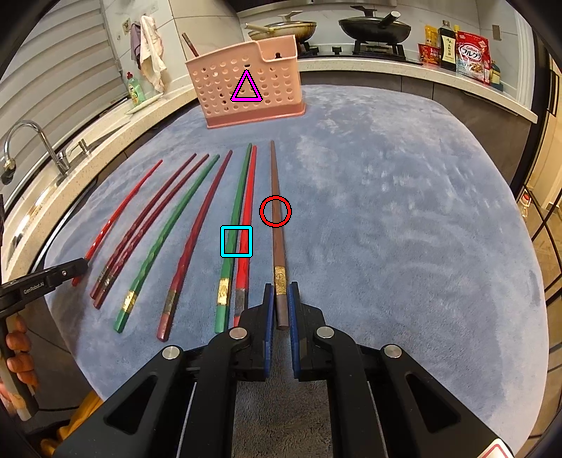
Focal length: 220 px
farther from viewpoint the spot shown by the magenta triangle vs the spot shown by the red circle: The spot shown by the magenta triangle.
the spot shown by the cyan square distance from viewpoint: 6.8 in.
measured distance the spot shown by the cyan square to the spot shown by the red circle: 1.6 in.
